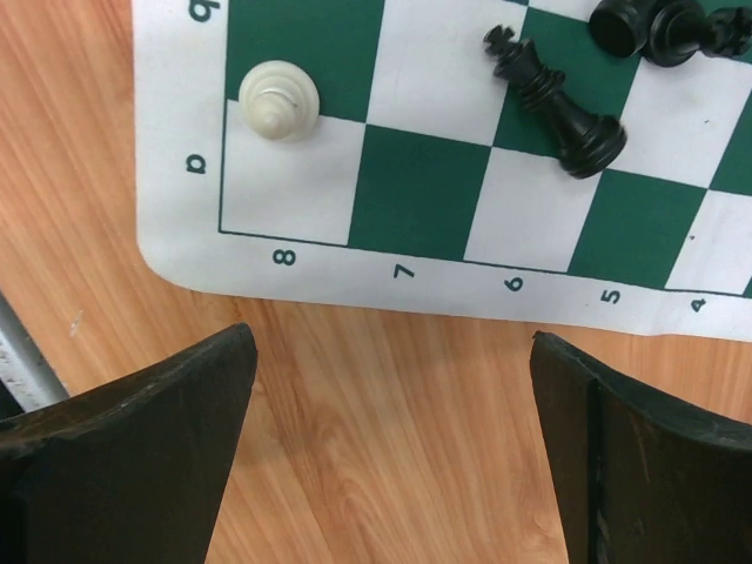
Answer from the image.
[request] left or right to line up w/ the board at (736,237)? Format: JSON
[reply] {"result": "right"}
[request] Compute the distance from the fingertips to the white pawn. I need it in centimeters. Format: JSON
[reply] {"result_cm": 7.3}
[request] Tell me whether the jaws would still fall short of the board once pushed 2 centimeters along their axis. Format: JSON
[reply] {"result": true}
